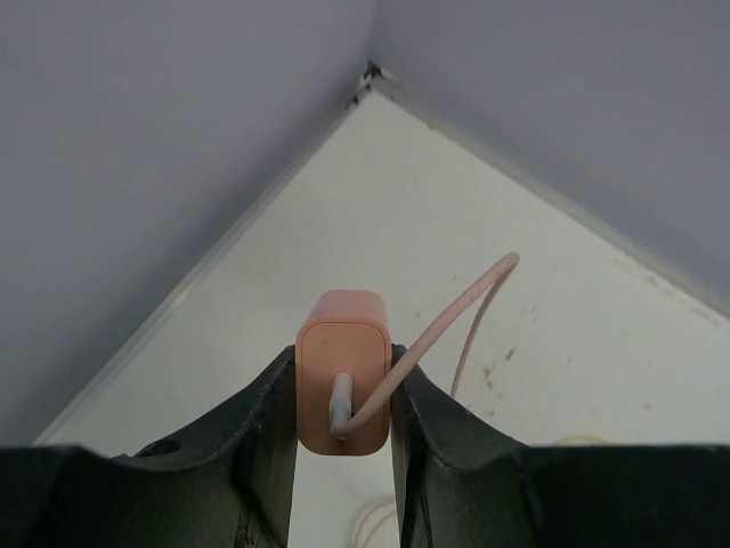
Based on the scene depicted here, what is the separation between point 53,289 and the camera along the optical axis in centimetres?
32.7

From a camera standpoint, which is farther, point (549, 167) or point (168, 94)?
point (549, 167)

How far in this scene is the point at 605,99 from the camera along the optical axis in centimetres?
45.3

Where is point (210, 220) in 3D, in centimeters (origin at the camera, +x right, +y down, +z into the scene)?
(-17.2, -6.0, 47.1)

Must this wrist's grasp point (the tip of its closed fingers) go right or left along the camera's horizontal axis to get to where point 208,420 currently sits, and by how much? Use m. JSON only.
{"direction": "left", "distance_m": 0.024}

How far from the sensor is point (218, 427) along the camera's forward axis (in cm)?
8.3

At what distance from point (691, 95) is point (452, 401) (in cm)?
45.6

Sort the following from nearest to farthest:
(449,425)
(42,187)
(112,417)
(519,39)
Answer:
(449,425), (42,187), (112,417), (519,39)

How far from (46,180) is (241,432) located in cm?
26.9

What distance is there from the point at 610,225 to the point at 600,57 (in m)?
0.22

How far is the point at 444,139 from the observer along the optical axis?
56.1 cm

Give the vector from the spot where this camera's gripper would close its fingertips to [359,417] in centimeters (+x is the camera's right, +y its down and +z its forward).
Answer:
(0.5, 1.0, -3.8)

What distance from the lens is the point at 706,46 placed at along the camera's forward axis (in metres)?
0.37

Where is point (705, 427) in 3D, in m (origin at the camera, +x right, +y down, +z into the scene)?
(0.364, 0.164, 0.480)

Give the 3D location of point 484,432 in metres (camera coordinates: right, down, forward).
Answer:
(0.020, 0.027, 0.078)

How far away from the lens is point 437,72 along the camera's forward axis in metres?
0.55

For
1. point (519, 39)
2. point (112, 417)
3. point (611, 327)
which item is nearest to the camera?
point (112, 417)

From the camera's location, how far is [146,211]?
37.1 centimetres

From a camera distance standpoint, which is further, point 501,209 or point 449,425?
point 501,209

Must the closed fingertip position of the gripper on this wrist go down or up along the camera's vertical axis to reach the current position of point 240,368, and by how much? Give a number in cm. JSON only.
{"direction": "down", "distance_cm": 6.3}

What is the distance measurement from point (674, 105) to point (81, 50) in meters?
0.48

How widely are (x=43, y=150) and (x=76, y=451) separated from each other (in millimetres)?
283

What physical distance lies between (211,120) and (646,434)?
1.740ft

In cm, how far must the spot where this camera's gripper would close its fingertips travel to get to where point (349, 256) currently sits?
34.1

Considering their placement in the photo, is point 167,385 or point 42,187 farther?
point 167,385

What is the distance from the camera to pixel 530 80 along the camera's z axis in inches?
19.08

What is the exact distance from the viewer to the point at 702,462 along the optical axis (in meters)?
0.03
